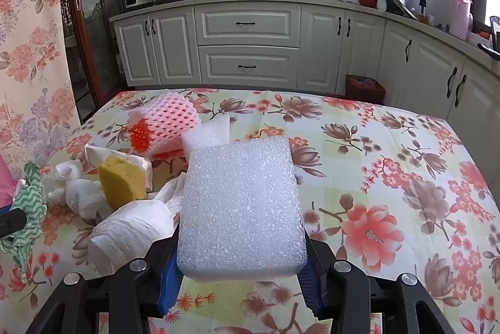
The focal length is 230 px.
If this image were mirrored top-to-bottom, would the white foam block at (241, 227) then be to the right or left of the yellow sponge?
right

If this photo were mirrored left to right, would the yellow sponge end up on the right half?
yes

